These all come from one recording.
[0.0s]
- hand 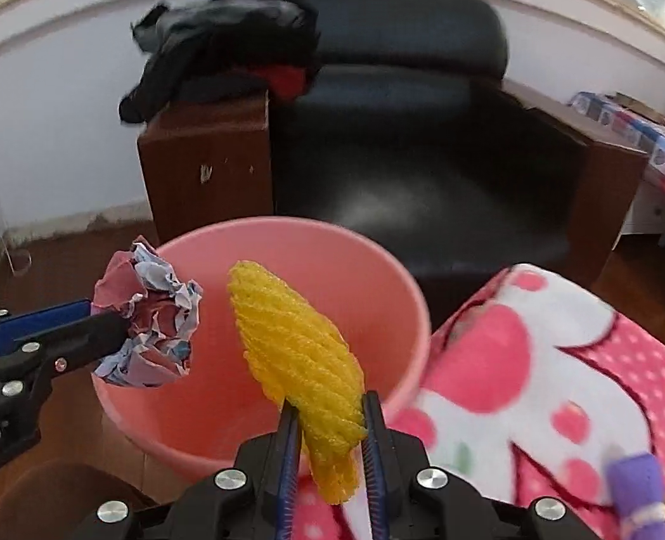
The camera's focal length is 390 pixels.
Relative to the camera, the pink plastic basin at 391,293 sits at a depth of 11.1 in.
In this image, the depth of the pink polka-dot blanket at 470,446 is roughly 8.0 in.
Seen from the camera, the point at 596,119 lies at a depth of 46.8 in.
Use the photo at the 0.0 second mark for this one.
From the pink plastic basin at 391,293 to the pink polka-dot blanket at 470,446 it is 4.9 in.
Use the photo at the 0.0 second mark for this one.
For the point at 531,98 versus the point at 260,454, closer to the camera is the point at 260,454.
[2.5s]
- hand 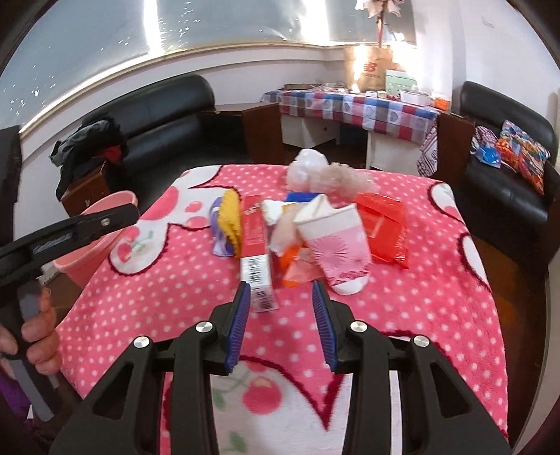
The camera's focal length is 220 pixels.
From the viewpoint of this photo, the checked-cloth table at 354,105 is 41.0 in away.
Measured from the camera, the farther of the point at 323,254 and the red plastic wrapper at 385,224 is the red plastic wrapper at 385,224.
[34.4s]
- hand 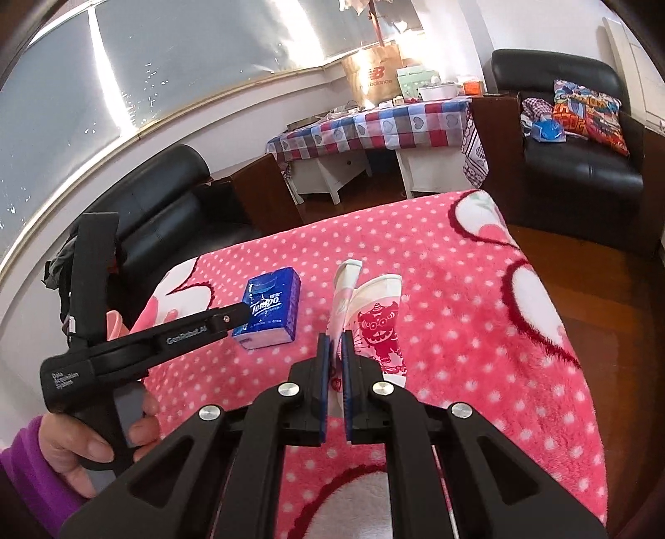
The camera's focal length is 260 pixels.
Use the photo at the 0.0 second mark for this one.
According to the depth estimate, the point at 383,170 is 33.1 in from the camera.
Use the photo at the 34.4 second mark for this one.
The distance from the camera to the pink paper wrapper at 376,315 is 5.6 in.
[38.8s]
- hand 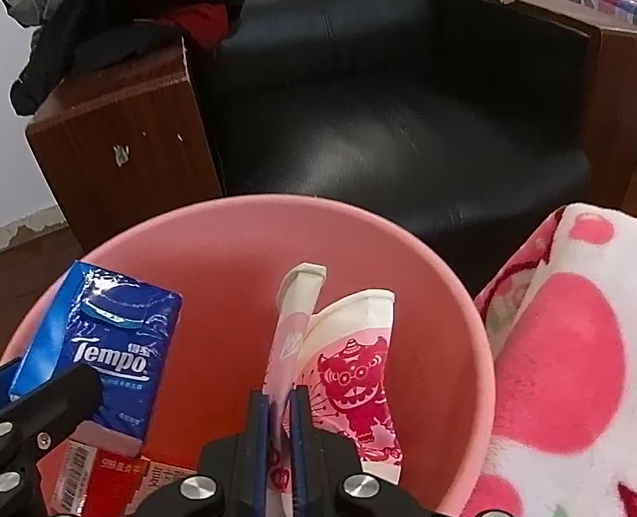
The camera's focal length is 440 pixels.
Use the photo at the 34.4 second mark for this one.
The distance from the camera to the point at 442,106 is 30.8 in.
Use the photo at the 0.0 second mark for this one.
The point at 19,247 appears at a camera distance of 48.9 in.
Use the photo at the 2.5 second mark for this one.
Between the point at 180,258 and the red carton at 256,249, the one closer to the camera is the red carton at 256,249.
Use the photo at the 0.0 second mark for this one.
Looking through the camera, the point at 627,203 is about 24.8 in away.
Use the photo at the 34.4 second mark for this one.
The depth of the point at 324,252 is 11.4 in.
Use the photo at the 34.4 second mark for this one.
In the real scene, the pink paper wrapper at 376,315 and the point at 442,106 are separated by 40.3 in, point to point.
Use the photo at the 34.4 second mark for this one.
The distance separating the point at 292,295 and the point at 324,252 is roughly 3.1 in.
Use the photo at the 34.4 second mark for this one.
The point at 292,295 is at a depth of 9.0 in.
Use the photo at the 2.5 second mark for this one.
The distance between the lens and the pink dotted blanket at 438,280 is 7.2 in.
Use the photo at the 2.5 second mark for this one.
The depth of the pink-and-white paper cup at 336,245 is 6.8 in.
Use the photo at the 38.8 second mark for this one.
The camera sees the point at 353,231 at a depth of 9.0 in.
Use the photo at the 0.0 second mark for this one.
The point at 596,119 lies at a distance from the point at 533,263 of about 40.8 in.
